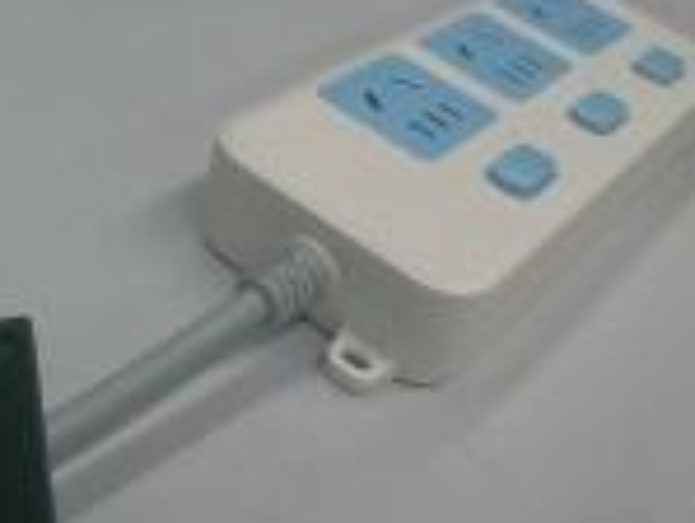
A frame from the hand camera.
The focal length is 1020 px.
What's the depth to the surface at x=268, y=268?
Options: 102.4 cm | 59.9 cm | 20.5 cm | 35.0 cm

20.5 cm

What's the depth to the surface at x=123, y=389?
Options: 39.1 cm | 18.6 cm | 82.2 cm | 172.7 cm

18.6 cm

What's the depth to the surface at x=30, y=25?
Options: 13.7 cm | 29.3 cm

29.3 cm

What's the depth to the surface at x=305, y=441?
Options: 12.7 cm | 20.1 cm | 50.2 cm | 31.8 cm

20.1 cm

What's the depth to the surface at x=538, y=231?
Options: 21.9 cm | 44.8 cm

21.9 cm

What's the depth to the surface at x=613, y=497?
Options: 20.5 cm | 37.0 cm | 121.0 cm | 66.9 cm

20.5 cm

